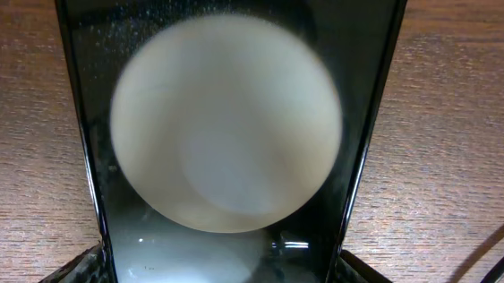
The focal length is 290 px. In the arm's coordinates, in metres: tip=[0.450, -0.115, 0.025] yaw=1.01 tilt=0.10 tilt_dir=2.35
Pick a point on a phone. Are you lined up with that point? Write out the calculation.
Phone: pixel (258, 270)
Spot straight below the gripper: (223, 264)
Error right in the image ≈ 0.011 m
Error up in the image ≈ -0.001 m
Image right, in the arm's axes = (cos(yaw), sin(yaw)) = (cos(1.01), sin(1.01)) = (0.532, 0.847)
Image up, in the arm's axes = (-sin(yaw), cos(yaw)) = (-0.847, 0.532)
Move = error right × image right + error up × image up = 0.011 × (0.532, 0.847) + (-0.001) × (-0.847, 0.532) = (0.007, 0.009) m
Goal = tip + move = (0.450, -0.115) + (0.007, 0.009) = (0.457, -0.106) m
Length of the move = √(0.007² + 0.009²) = 0.011 m
Lined up (within 0.02 m)? 0.011 < 0.02, so yes
